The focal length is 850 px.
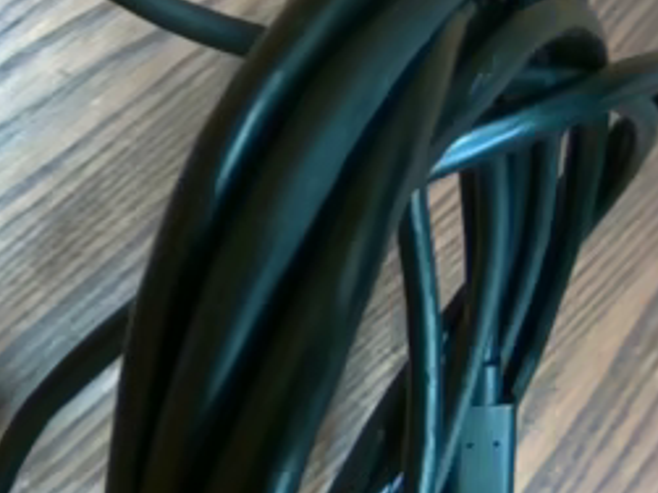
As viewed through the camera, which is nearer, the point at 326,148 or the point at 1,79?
the point at 326,148

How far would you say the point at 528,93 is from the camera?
109 mm

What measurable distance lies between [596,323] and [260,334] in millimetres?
174

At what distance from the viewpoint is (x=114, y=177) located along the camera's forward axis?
0.163 meters

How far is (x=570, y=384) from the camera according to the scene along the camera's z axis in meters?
0.220

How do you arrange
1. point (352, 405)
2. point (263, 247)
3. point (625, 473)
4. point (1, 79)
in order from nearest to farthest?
point (263, 247) < point (1, 79) < point (352, 405) < point (625, 473)

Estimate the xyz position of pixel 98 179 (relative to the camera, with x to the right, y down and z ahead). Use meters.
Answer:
(-0.045, -0.013, 0.162)

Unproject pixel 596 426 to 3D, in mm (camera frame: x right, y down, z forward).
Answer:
(63, 44, 224)

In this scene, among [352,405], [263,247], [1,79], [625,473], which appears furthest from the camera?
[625,473]

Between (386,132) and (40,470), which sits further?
(40,470)

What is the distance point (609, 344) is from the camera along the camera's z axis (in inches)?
8.93

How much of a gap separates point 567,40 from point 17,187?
98mm

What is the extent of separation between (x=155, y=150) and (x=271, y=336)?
109 mm

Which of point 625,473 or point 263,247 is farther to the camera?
point 625,473

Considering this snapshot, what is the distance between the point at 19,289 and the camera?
0.502 ft

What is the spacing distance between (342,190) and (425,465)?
81mm

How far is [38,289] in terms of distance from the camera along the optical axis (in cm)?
15.5

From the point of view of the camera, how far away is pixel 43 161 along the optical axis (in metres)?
0.156

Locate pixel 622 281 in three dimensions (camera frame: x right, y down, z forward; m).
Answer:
(0.070, 0.009, 0.229)

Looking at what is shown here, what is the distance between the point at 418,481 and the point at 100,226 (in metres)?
0.074

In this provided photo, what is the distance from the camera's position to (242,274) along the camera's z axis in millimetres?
65

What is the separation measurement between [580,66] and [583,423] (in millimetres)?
130

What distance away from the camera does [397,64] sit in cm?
7.2
